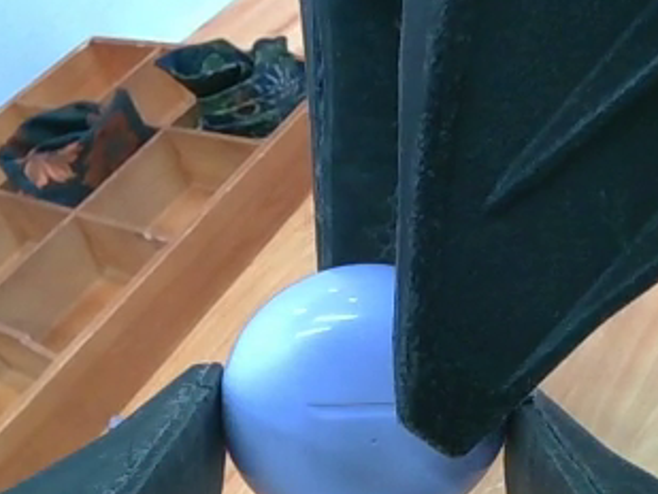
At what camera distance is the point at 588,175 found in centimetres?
10.1

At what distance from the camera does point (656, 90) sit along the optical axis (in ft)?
0.326

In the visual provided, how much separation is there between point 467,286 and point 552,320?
0.014 m

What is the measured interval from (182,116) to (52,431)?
0.731ft

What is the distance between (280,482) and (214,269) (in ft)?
1.105

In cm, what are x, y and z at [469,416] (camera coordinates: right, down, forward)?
(1.9, 2.3, 10.9)

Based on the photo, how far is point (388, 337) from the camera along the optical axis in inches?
4.98

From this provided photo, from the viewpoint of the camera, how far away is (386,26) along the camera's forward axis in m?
0.140

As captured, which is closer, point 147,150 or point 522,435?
point 522,435

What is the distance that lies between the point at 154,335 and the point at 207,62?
177 mm

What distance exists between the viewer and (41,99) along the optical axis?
2.106ft

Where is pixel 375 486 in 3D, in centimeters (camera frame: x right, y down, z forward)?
(0.8, 3.8, 13.2)

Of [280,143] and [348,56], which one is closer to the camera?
[348,56]

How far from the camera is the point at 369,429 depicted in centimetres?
12.9

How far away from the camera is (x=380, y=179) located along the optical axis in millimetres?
147

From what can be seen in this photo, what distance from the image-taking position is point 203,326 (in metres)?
0.458

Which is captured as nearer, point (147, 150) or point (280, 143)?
point (280, 143)

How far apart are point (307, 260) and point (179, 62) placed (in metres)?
0.144

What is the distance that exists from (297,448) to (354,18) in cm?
7.0

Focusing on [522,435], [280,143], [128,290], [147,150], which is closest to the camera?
[522,435]

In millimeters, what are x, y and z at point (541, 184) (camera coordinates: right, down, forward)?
(26, -8, 100)

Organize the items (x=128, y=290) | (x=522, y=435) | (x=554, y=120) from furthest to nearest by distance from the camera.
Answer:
(x=128, y=290)
(x=522, y=435)
(x=554, y=120)

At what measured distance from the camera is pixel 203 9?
795 mm
